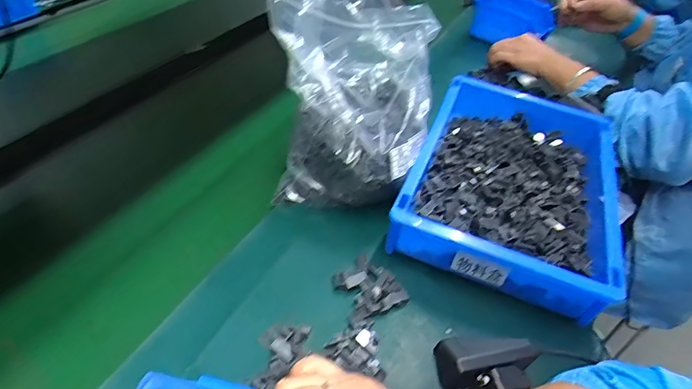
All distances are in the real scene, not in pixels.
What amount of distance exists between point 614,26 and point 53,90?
1084 millimetres

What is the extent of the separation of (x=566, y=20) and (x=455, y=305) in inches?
26.96

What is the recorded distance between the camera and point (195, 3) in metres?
1.058

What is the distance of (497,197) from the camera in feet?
1.647

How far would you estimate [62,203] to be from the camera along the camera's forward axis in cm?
56.5

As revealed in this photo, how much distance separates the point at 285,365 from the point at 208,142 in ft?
1.141

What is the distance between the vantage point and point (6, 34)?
2.537 ft

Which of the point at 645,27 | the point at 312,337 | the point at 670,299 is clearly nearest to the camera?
the point at 312,337

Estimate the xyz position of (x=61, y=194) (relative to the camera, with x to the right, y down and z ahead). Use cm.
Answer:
(-35.8, 0.0, 56.4)

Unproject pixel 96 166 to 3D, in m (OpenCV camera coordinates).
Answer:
(-0.323, -0.036, 0.580)

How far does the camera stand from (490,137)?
1.915 ft

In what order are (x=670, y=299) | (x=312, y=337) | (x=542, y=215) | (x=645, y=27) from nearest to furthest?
(x=312, y=337)
(x=542, y=215)
(x=670, y=299)
(x=645, y=27)

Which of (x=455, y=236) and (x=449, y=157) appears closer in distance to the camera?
(x=455, y=236)

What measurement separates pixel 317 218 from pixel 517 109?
0.323 metres

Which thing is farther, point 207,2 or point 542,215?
point 207,2

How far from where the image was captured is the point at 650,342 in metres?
1.359

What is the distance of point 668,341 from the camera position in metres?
1.335

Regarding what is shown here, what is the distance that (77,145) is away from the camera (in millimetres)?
576

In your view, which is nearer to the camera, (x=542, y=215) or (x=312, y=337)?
(x=312, y=337)

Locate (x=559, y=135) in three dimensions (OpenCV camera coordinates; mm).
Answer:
(291, -80, 613)

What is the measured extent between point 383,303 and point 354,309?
0.093ft

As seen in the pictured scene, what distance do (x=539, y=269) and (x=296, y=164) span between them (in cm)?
26.5

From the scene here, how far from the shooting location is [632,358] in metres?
1.382
